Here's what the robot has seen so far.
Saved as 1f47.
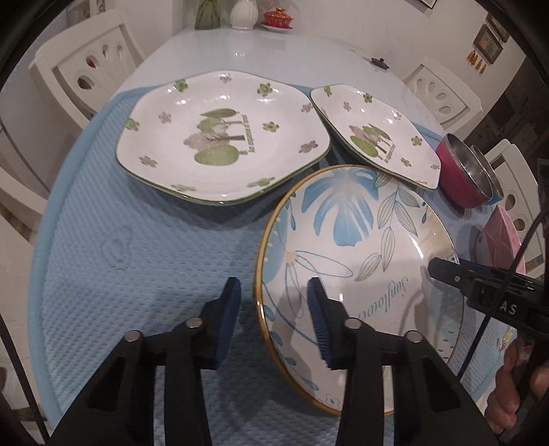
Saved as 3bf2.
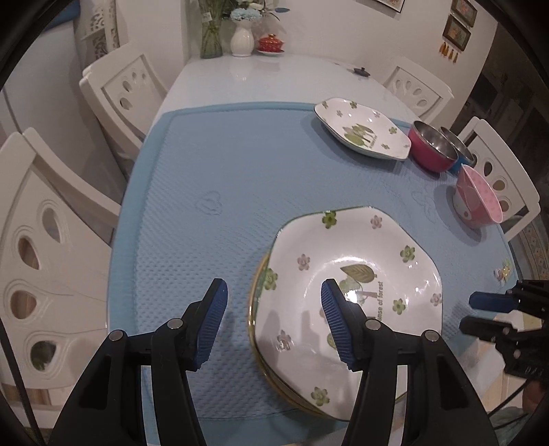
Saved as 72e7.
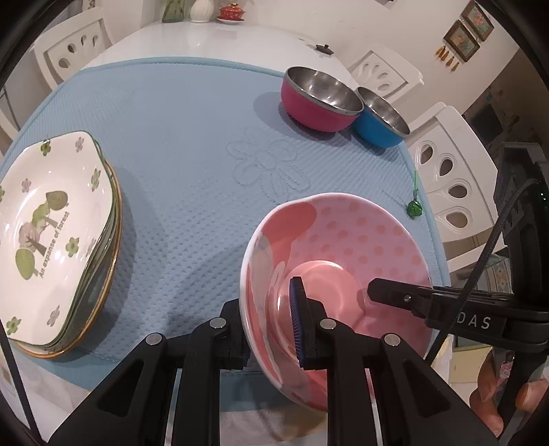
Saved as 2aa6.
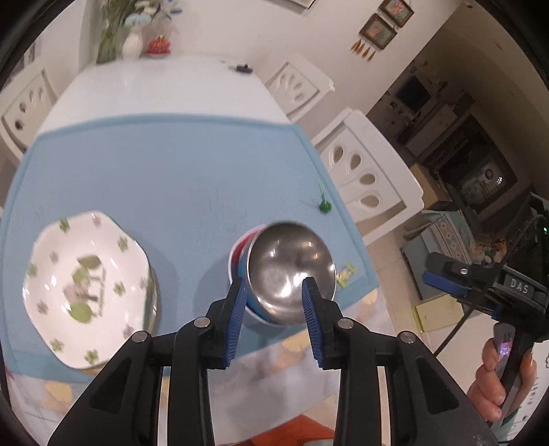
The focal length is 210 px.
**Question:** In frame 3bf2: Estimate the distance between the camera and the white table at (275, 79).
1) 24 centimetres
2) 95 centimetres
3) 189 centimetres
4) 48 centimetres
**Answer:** 4)

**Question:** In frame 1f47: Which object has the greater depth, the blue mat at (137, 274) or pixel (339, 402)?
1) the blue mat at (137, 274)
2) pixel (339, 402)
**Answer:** 1)

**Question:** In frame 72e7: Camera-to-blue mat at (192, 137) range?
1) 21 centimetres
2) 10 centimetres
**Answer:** 1)

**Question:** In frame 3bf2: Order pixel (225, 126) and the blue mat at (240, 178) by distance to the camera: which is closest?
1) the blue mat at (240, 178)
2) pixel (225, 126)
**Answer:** 1)

